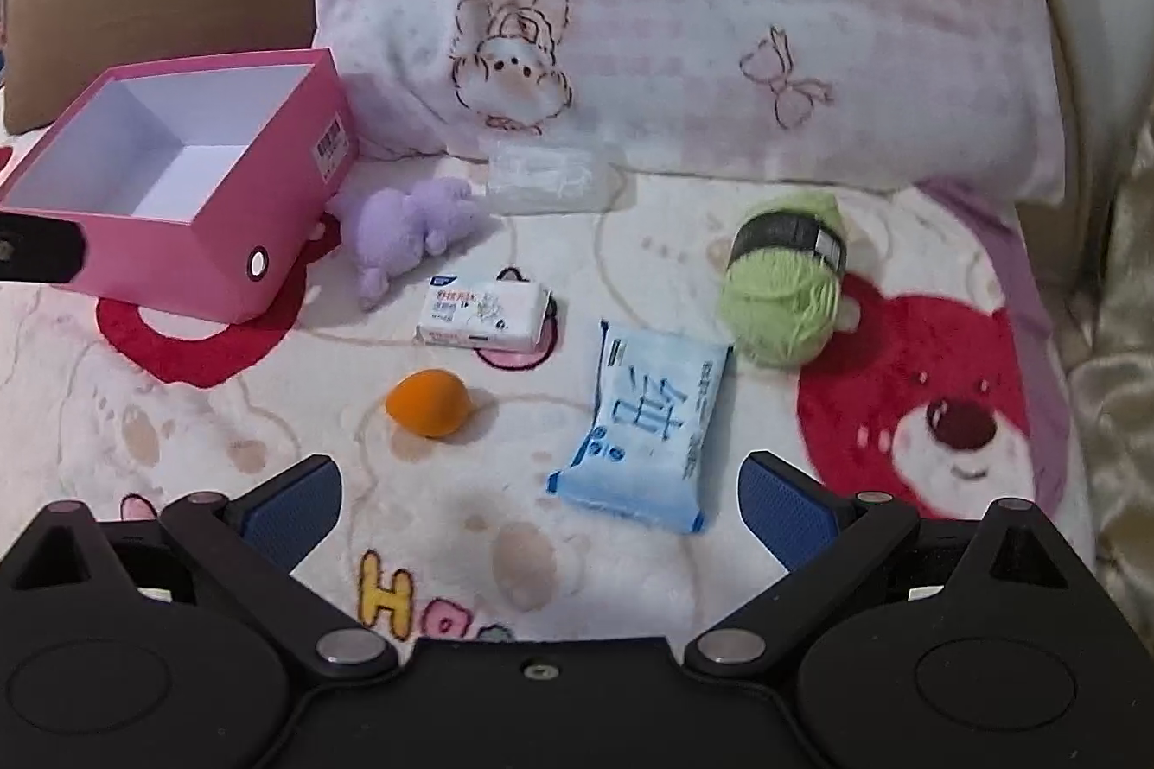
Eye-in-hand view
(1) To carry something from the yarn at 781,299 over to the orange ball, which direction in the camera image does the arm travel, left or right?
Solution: left
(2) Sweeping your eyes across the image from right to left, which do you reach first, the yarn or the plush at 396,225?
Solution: the yarn
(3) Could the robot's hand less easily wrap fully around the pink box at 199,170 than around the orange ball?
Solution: yes
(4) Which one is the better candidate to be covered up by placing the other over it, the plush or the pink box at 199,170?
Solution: the plush
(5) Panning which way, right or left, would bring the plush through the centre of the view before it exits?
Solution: left
